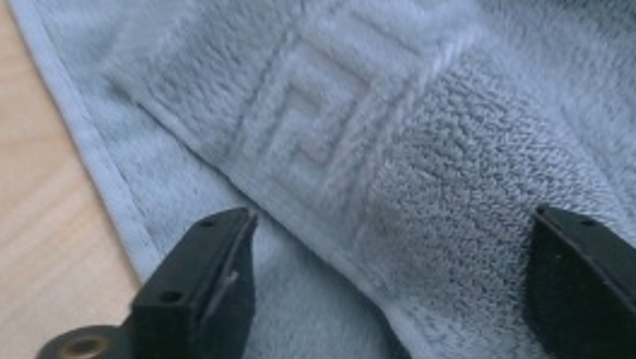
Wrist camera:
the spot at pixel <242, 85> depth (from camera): 13.1 centimetres.
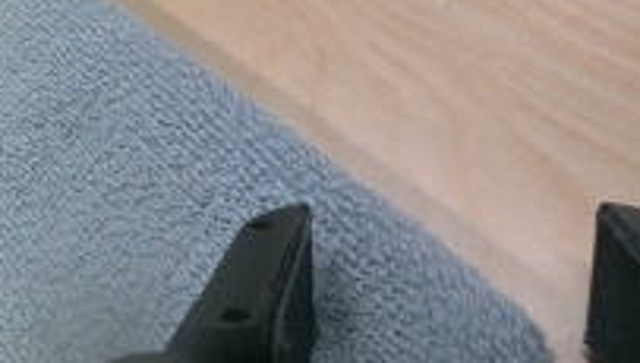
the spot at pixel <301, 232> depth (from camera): 9.6 centimetres.
